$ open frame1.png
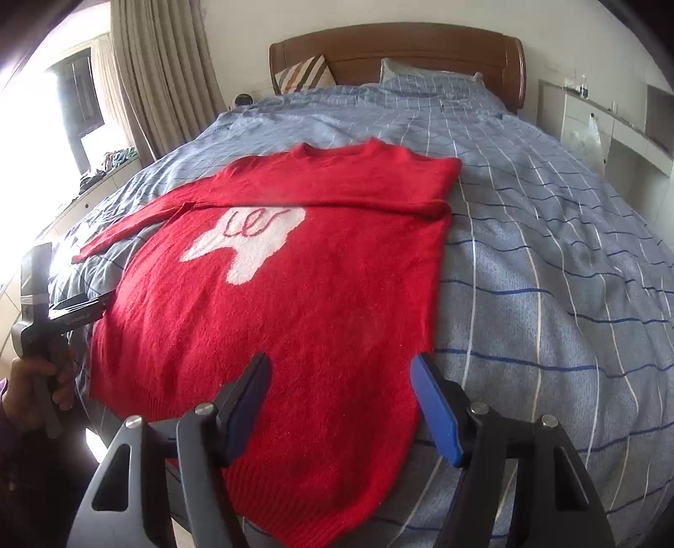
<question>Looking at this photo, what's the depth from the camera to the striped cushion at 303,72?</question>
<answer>That's 131.5 cm.</answer>
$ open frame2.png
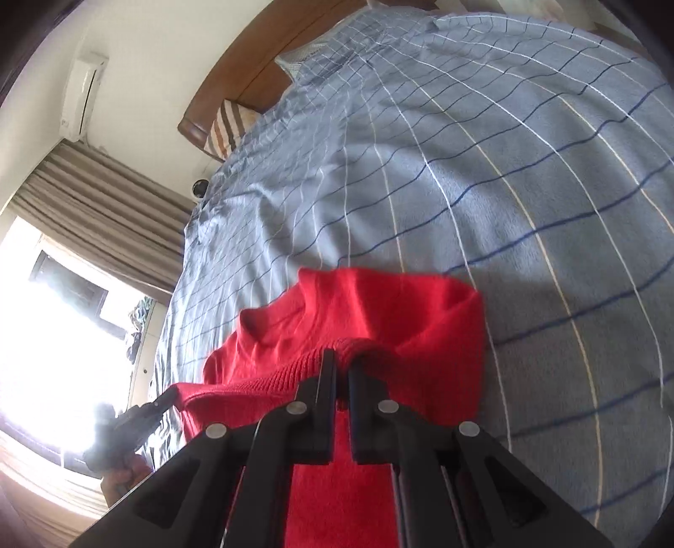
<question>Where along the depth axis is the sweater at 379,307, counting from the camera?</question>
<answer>Around 16.9 cm.</answer>
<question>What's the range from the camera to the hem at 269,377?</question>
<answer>Around 15.7 cm.</answer>
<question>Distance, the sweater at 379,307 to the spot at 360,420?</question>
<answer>I'd say 10.0 cm.</answer>
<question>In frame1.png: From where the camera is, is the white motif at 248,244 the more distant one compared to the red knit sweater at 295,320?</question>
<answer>yes</answer>
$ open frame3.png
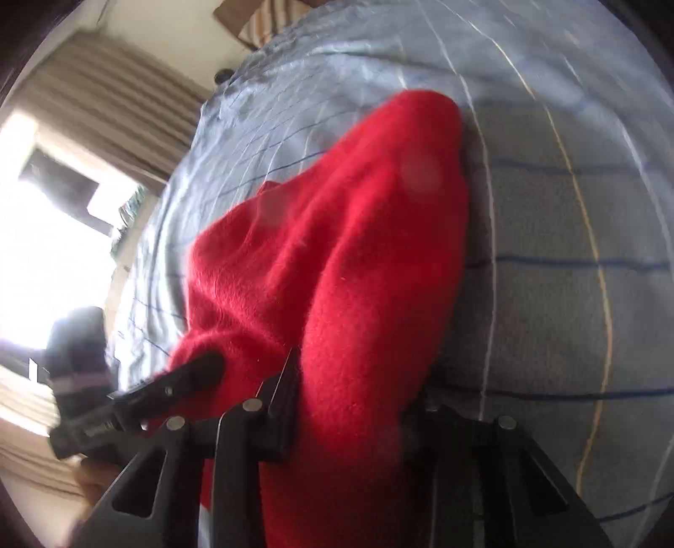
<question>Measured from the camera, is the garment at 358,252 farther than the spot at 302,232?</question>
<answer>no</answer>
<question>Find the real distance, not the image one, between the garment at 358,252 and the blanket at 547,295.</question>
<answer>About 6.8 cm, straight-line.</answer>
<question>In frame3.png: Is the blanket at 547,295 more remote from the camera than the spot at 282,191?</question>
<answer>no</answer>
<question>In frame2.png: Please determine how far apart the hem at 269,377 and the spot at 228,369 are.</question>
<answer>Roughly 18.8 cm.</answer>
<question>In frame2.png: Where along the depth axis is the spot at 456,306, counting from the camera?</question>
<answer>12.9 cm.</answer>
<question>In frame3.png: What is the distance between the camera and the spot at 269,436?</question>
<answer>Roughly 6.7 cm from the viewpoint.</answer>
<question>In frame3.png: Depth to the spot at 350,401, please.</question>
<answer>It's 7.1 cm away.</answer>
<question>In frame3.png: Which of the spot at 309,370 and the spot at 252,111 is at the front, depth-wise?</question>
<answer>The spot at 309,370, it seems.</answer>
